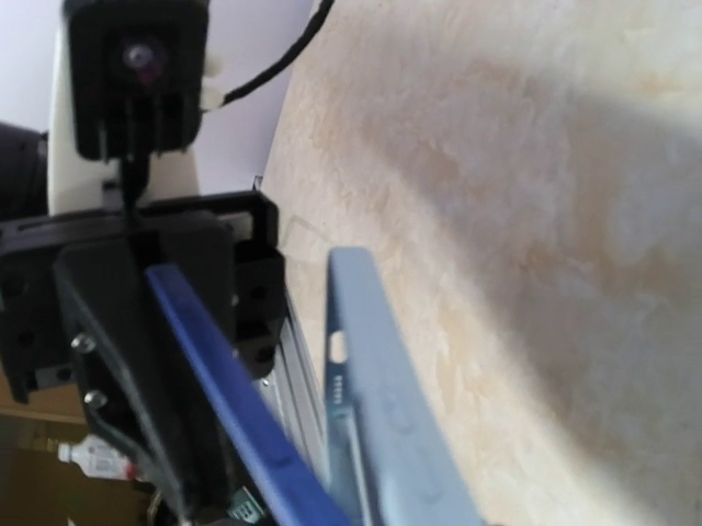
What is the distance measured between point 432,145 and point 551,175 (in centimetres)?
10.1

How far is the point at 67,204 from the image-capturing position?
0.171m

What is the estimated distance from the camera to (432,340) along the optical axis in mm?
256

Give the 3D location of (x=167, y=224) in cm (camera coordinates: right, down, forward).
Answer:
(-5.4, -1.2, 16.4)

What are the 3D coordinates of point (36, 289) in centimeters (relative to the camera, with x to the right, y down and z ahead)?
(-9.1, 0.8, 15.2)

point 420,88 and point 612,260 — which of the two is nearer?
point 612,260

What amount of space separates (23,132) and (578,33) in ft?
0.785

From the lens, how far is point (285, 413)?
0.448 metres

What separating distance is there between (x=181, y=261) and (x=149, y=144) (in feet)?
0.110

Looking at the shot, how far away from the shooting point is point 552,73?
203 mm

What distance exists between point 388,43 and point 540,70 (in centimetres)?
18.6

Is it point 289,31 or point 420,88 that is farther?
point 289,31

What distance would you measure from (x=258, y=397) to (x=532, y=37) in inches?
7.77

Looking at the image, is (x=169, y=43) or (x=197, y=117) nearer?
(x=169, y=43)

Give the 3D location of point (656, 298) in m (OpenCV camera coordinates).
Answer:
(0.087, 0.010, 0.144)

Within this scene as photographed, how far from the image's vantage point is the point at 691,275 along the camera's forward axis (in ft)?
0.441

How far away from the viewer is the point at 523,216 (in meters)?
0.208

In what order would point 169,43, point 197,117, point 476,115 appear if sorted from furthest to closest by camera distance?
point 476,115
point 197,117
point 169,43

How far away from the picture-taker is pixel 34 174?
0.224 m

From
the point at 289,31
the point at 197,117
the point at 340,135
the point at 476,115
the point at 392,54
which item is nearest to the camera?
the point at 197,117

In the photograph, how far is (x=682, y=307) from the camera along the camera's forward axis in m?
0.136

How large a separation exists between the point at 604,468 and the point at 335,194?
31.0cm

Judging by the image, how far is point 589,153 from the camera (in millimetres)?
179
